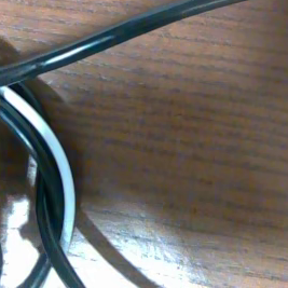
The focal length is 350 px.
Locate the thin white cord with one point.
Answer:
(61,180)

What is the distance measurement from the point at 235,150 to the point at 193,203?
0.81 inches

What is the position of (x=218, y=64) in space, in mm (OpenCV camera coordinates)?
(22, -24, 103)

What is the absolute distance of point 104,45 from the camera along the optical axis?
10.2 cm

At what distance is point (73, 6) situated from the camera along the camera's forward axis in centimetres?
10.3

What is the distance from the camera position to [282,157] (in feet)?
0.35

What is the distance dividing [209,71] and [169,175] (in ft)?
0.11

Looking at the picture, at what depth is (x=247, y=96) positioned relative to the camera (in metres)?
0.10

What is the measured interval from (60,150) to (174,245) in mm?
45

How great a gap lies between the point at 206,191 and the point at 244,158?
0.050ft

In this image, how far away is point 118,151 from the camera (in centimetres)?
10.7

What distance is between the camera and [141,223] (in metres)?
0.11

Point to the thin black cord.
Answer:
(178,14)

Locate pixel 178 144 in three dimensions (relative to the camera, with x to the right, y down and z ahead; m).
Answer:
(0.010, 0.000, 0.106)

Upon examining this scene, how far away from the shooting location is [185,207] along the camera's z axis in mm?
108

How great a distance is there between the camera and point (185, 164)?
0.11m
